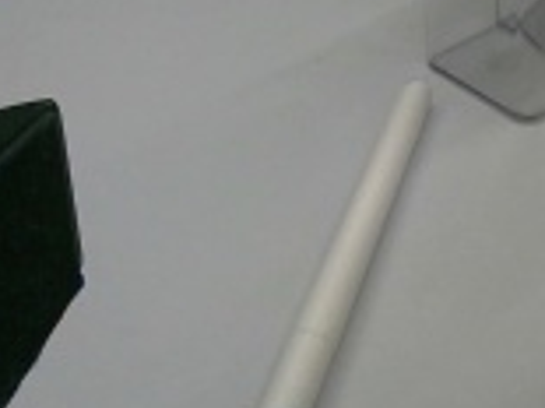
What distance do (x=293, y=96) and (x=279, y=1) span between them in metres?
0.080

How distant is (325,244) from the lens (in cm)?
24.5

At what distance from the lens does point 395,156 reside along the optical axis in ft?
0.831

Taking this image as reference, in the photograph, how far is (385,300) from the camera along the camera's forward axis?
224mm

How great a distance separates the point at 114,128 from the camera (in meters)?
0.312

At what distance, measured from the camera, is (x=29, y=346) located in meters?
0.084

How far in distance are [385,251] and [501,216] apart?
3.9 cm

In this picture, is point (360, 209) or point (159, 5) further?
point (159, 5)

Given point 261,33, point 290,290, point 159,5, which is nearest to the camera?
point 290,290

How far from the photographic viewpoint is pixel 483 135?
0.883 feet

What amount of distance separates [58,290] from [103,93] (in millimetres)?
255

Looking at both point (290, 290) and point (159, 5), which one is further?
point (159, 5)

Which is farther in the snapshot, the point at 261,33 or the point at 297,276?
the point at 261,33

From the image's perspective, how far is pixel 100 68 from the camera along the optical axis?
1.141 ft

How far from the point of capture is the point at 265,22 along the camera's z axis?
1.160 ft

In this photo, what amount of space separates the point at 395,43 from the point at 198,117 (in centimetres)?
9.0

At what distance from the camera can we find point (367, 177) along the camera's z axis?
0.810ft

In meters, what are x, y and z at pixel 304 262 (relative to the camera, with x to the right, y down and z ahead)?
(0.011, 0.018, 0.241)

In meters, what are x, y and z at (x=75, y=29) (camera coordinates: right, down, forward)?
(-0.093, -0.085, 0.379)

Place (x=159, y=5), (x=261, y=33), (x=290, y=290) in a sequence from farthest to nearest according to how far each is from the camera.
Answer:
(x=159, y=5)
(x=261, y=33)
(x=290, y=290)

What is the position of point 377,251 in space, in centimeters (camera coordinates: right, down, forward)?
(3.4, 1.5, 23.9)

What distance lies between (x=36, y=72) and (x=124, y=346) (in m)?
0.172
